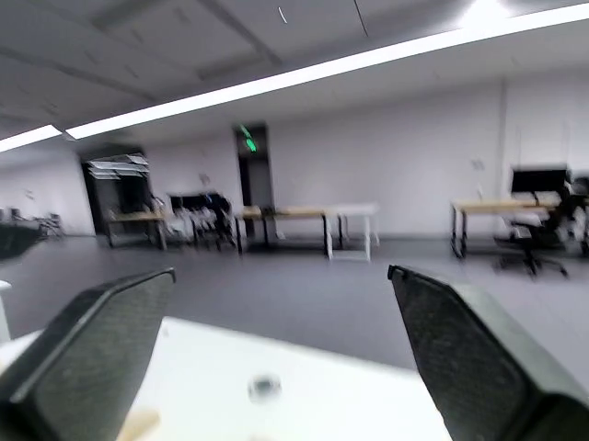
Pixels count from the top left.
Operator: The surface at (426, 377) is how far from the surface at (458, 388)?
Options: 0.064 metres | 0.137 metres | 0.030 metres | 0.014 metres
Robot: 0.014 metres
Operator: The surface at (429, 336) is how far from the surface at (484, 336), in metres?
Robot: 0.019 metres.
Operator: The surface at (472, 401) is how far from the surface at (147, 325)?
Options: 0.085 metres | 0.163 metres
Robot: 0.085 metres
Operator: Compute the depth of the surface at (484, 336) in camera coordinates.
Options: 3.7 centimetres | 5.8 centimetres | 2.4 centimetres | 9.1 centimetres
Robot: 5.8 centimetres
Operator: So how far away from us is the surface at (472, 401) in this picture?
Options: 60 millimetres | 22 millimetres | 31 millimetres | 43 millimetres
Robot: 60 millimetres
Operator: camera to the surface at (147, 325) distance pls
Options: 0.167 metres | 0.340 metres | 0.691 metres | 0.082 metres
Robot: 0.082 metres
